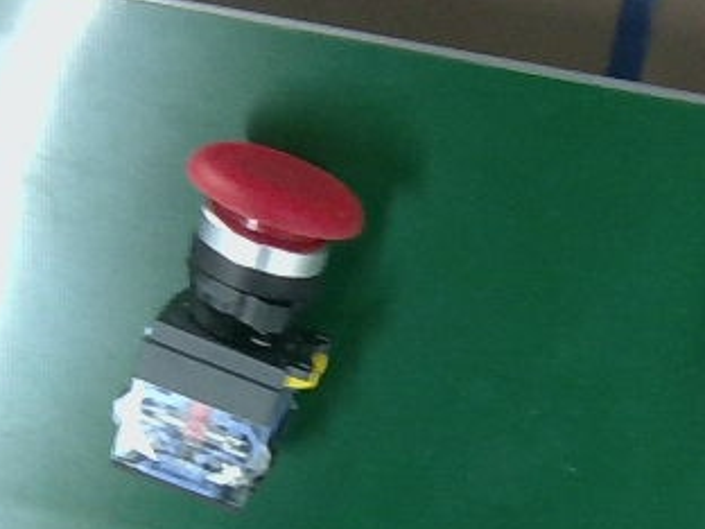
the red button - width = 2 cm.
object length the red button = 4 cm.
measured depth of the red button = 23 cm.
